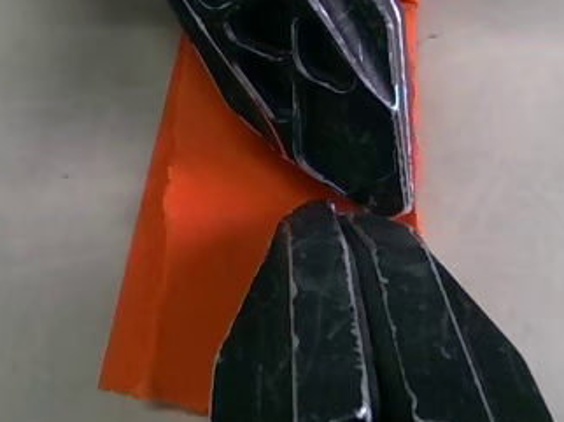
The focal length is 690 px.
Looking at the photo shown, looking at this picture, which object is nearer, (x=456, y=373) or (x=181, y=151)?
(x=456, y=373)

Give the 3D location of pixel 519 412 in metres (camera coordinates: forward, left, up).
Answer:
(0.062, -0.021, -0.018)

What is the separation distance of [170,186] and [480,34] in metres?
0.063

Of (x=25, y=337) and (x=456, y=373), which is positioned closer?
(x=456, y=373)

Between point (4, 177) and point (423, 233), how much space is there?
0.211 ft

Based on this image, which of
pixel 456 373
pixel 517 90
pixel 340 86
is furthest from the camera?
pixel 517 90

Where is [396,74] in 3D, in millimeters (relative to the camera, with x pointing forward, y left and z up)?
(97, -17, 20)

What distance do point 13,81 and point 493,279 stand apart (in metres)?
0.083

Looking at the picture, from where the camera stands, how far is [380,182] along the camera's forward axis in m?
0.104

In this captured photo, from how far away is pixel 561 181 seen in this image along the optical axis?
114 millimetres

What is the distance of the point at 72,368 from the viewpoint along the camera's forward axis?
0.322ft

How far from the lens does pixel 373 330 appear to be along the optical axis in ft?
0.225

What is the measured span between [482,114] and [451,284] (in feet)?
0.162

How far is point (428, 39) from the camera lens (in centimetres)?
12.0

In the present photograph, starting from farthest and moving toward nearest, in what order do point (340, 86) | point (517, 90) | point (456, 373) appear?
1. point (517, 90)
2. point (340, 86)
3. point (456, 373)

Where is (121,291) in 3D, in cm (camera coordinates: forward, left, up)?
(10.4, 2.4, -1.2)

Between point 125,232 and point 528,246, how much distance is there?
6.3 cm

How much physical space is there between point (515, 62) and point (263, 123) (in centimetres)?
5.1

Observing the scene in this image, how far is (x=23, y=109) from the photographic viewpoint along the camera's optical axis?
0.110 m

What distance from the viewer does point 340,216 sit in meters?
0.099

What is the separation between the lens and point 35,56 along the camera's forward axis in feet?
0.375

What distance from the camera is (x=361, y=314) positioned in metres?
0.070

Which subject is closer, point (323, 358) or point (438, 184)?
point (323, 358)
